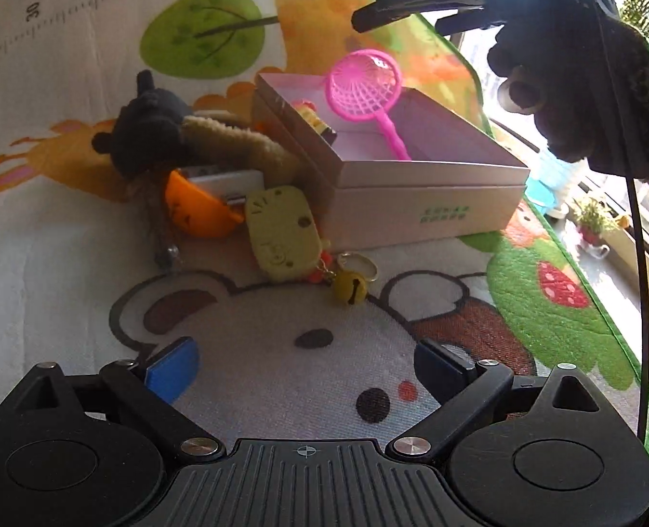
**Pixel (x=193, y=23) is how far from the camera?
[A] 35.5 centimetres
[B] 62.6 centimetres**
A

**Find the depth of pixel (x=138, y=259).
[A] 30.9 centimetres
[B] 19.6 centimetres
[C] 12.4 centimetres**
B

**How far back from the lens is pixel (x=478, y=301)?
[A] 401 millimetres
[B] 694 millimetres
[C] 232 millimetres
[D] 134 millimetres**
C

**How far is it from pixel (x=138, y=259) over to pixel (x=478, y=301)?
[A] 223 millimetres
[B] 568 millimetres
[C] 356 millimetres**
A

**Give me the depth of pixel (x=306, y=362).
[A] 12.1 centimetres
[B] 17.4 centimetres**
B

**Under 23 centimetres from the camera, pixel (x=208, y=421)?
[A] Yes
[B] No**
A

